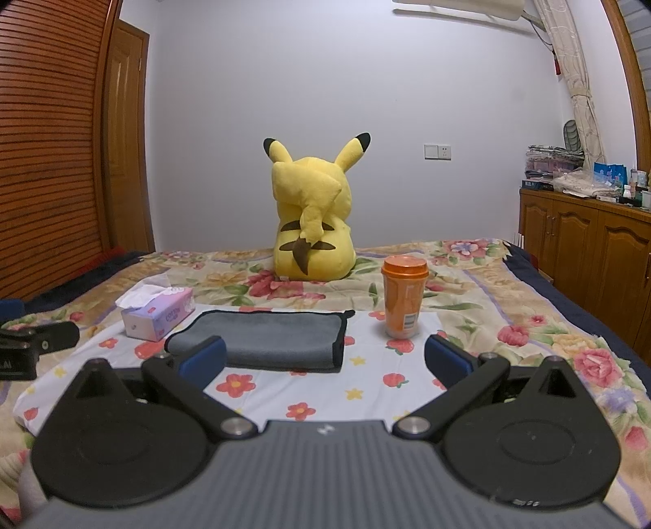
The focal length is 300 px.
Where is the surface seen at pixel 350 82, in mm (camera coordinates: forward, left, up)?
(1629, -136, 1154)

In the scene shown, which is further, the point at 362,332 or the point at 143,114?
the point at 143,114

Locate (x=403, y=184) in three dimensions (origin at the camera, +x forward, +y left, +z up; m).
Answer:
(1.793, -0.471, 0.520)

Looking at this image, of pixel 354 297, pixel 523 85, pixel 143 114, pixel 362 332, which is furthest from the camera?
pixel 143 114

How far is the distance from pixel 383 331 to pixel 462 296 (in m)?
0.289

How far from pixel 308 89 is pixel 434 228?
3.965 ft

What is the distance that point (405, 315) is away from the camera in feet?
1.676

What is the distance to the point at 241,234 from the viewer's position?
197.3 centimetres

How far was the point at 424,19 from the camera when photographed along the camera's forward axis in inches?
56.36

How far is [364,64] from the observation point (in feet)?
5.191

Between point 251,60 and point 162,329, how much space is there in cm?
186.0

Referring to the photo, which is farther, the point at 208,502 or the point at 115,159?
the point at 115,159

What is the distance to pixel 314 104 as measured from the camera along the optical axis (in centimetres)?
168.9

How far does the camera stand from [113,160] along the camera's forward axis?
1.490 m

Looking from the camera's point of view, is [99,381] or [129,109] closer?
[99,381]

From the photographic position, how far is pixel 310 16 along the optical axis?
4.894ft

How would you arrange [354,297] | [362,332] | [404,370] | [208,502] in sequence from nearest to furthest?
[208,502] < [404,370] < [362,332] < [354,297]

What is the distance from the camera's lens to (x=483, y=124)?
5.275ft

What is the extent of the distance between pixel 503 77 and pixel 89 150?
235.6cm

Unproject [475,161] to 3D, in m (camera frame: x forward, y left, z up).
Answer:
(1.692, -0.945, 0.683)

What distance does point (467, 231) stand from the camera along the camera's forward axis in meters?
1.837

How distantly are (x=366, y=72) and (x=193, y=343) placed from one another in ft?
5.993

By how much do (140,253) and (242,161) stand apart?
990mm
